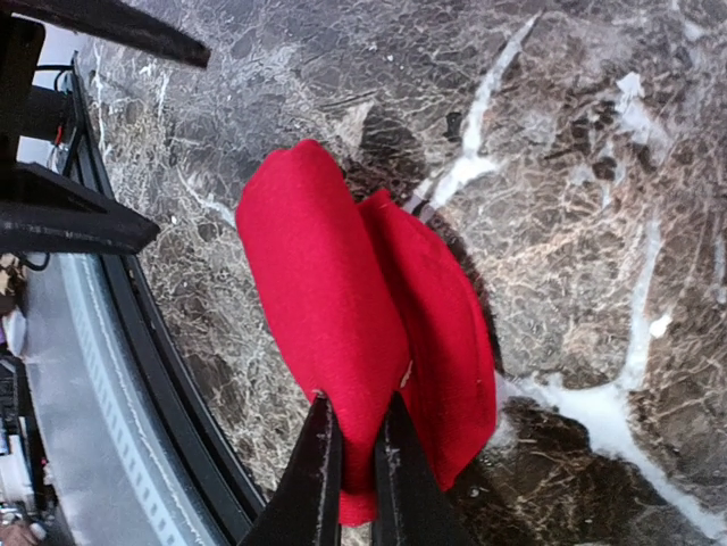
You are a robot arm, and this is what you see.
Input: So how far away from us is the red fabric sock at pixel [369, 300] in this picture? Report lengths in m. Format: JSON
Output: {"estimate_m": 0.078}
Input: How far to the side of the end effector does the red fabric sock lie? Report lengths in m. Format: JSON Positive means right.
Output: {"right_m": 0.002}
